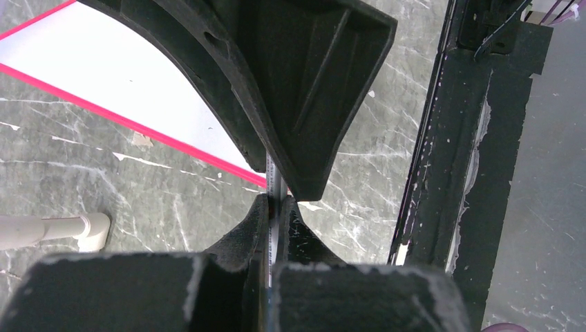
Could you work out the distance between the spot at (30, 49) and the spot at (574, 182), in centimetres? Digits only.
64.2
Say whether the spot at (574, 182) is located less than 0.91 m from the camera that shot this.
Yes
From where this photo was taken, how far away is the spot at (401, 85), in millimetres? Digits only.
413
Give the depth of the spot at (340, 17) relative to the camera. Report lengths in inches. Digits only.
3.9
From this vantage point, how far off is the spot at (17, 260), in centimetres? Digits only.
45.9
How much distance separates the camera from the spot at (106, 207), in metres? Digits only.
0.450
